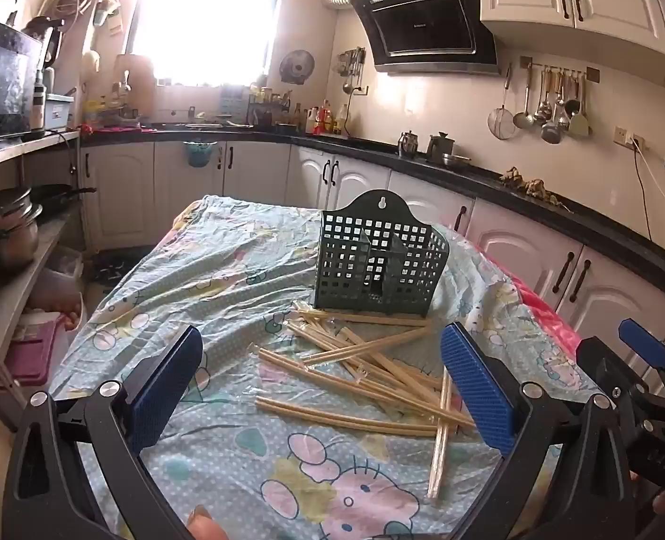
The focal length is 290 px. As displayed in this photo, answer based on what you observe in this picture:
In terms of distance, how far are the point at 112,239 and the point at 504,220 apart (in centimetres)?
178.8

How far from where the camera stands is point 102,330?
10.33 inches

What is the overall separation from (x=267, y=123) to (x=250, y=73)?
0.45 meters

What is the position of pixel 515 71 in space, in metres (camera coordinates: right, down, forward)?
(0.925, -0.945, 0.970)

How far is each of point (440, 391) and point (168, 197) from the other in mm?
1555

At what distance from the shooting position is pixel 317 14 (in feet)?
5.70

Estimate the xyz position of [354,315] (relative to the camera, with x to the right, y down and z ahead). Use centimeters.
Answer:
(2.9, 6.1, 38.7)

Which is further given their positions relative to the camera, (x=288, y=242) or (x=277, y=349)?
(x=288, y=242)

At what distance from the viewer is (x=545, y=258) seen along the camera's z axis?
2.227 ft

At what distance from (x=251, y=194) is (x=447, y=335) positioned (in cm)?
171.1

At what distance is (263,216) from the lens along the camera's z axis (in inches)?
27.74

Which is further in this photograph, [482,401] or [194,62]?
[194,62]

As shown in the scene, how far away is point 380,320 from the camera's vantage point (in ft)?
1.28

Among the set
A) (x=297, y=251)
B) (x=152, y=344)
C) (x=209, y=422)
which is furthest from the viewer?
(x=297, y=251)

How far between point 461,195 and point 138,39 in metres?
2.19

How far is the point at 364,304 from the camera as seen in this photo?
16.20 inches

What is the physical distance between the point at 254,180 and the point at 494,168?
133.5 cm

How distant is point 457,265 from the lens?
62.6 cm

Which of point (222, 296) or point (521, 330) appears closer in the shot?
point (222, 296)

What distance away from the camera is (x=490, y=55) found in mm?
960

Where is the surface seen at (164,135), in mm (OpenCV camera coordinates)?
(-852, -678, 1196)

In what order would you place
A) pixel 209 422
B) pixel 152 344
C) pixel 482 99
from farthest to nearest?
pixel 482 99 > pixel 152 344 > pixel 209 422

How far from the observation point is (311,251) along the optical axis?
56.0cm
